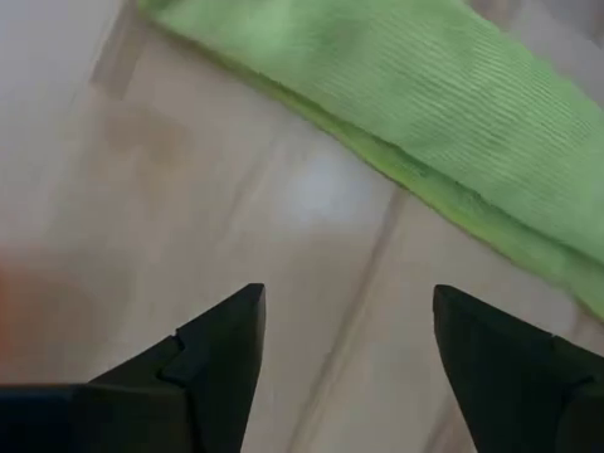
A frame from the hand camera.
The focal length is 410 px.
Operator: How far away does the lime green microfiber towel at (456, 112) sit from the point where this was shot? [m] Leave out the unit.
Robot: 0.142
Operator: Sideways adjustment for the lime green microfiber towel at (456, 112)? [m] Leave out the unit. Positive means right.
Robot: 0.040
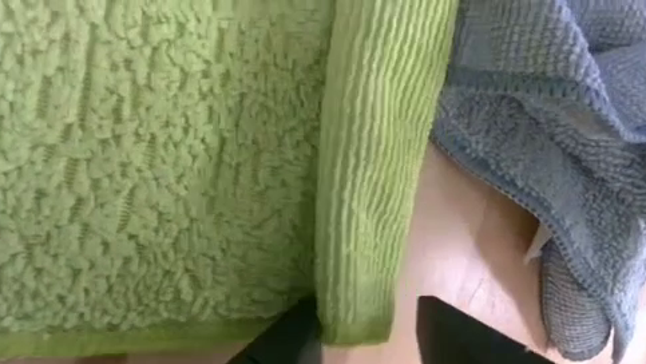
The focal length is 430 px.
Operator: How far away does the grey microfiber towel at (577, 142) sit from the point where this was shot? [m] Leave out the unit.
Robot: 0.128
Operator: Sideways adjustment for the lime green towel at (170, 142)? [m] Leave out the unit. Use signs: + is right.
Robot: -0.044
